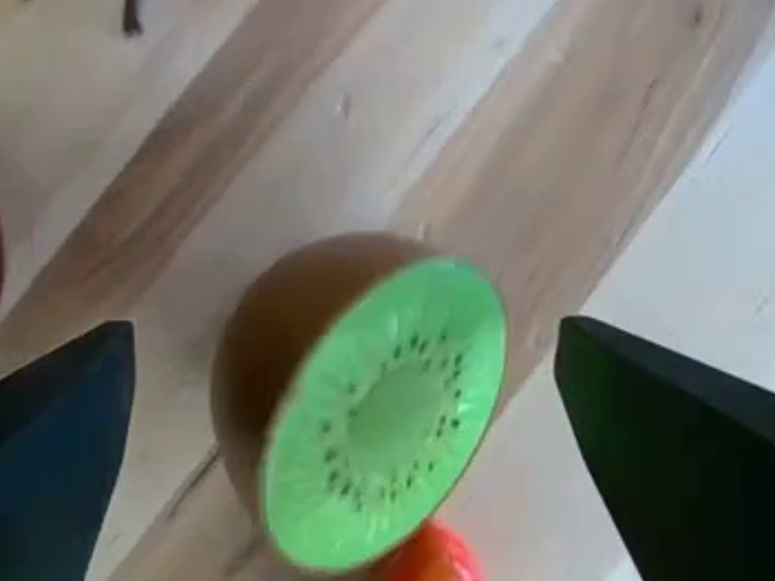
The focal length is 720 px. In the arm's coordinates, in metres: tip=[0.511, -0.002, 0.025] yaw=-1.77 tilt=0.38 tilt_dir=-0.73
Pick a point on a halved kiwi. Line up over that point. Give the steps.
Halved kiwi: at (363, 400)
Where the gripper would land: (362, 343)
Gap right in the picture ~ -0.003 m
Gap up in the picture ~ -0.007 m
Picture right, in the arm's axes = (cos(yaw), sin(yaw)) = (cos(-1.77), sin(-1.77)) = (-0.198, -0.980)
Picture up, in the arm's axes = (-sin(yaw), cos(yaw)) = (0.980, -0.198)
Move = gap right * picture right + gap up * picture up = -0.003 * (-0.198, -0.980) + (-0.007) * (0.980, -0.198) = (-0.006, 0.004) m
Target = tip + move = (0.511, -0.002) + (-0.006, 0.004) = (0.505, 0.002) m
Length of the move = sqrt((-0.006)**2 + 0.004**2) = 0.007 m
Lined up before moving (within 0.02 m)? 0.007 < 0.02, so yes
